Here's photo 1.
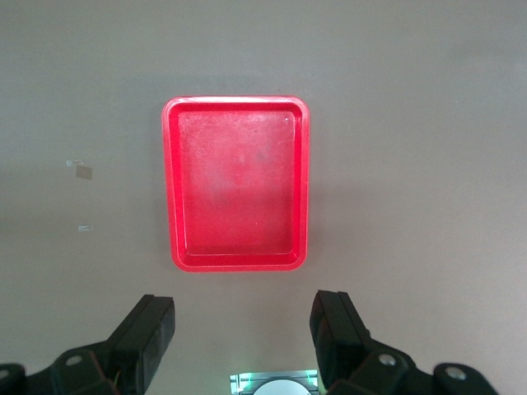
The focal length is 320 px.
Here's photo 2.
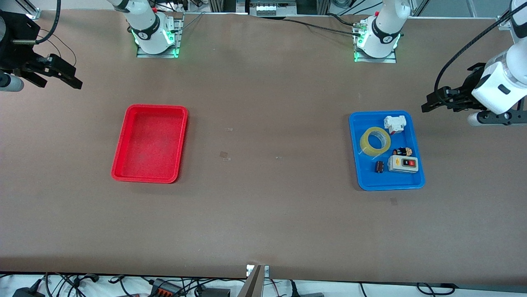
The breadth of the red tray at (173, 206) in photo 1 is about 26.4 centimeters.
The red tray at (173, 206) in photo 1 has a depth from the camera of 60.1 centimeters.
